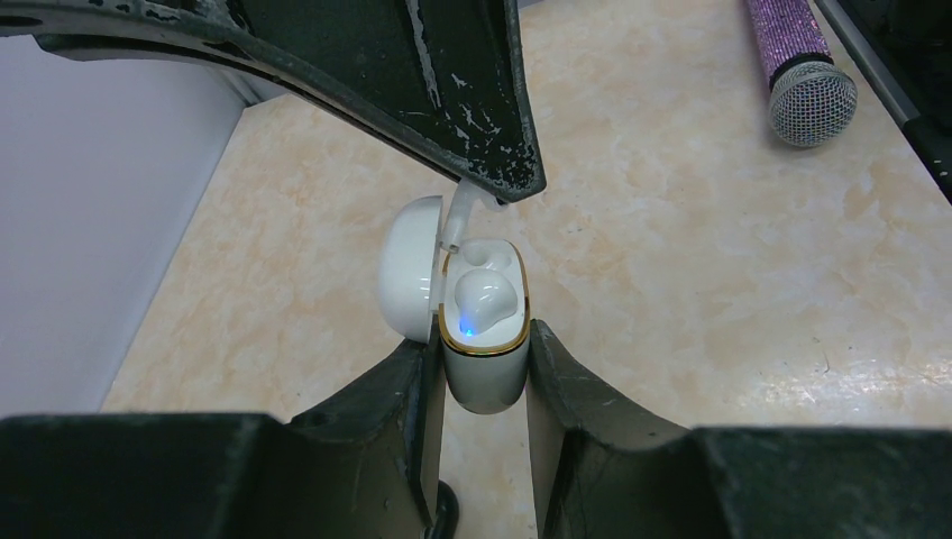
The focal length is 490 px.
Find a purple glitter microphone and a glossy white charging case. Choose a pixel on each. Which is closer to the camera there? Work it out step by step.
Purple glitter microphone: pixel (811, 87), depth ≈ 31.3 cm
Glossy white charging case: pixel (474, 291), depth ≈ 11.7 cm
Compare the depths: 11.7 < 31.3
Closer: glossy white charging case
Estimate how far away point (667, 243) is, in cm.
34.5
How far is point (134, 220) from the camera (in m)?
0.579
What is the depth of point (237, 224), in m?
0.565
